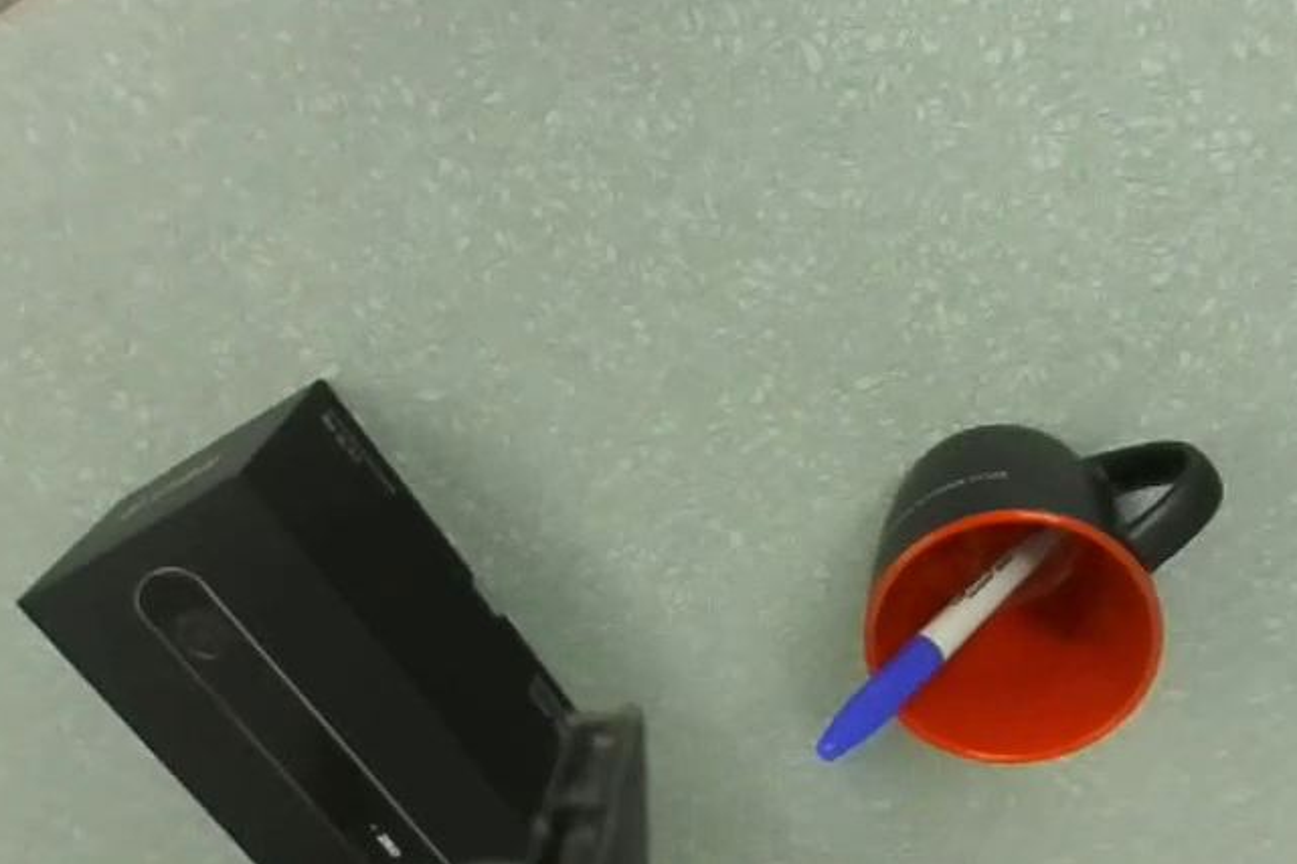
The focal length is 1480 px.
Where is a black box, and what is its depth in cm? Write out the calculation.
Location: (264, 614)
Edge pixels: (182, 784), (467, 566)
Span in pixels = sqrt((467 - 182)^2 + (784 - 566)^2) = 359 px
Physical span ≈ 12.5 cm
Distance = focal length * physical span / span in pixels = 1480 * 12.5 / 359 = 51.5 cm
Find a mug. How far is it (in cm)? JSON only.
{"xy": [1036, 688], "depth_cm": 49.0}
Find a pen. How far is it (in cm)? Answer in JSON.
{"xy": [911, 668], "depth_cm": 44.9}
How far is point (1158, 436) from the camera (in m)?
0.50
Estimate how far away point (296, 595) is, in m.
0.48
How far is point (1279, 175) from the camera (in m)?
0.46
